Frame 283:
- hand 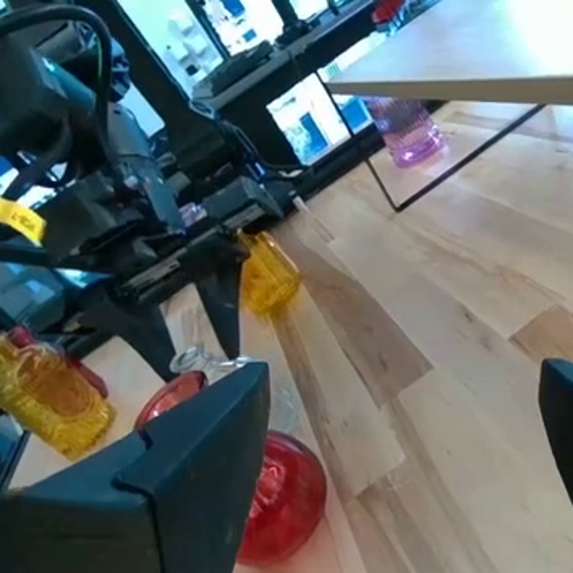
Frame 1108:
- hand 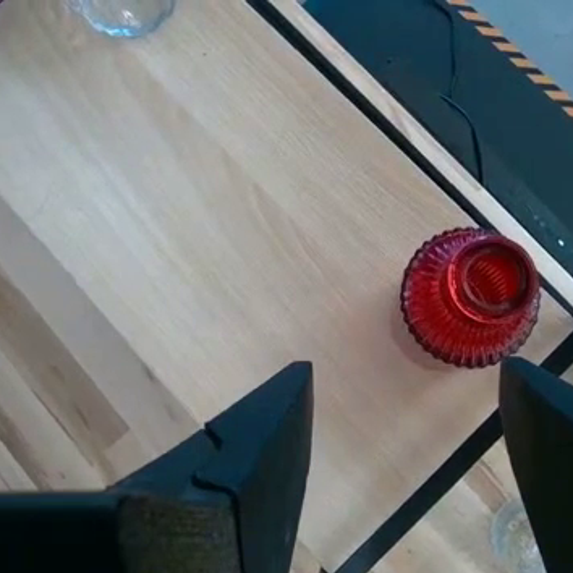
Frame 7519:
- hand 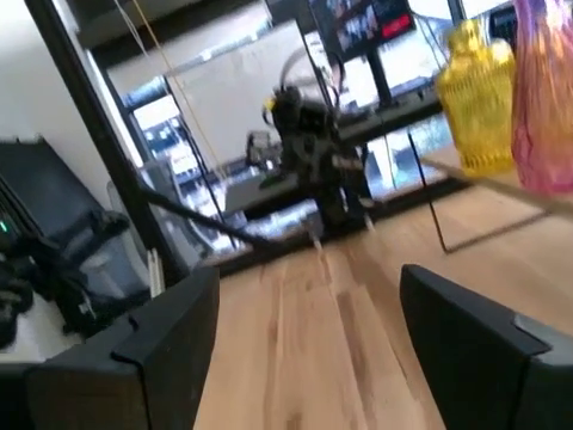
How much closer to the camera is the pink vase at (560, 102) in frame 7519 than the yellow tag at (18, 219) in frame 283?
5.7 centimeters
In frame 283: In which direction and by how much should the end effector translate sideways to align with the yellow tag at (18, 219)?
left: 20.5 centimeters
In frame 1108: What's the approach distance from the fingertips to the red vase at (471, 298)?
around 7.5 centimeters
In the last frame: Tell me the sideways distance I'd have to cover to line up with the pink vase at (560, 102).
right: 16.6 centimeters
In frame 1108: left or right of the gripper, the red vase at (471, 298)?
right
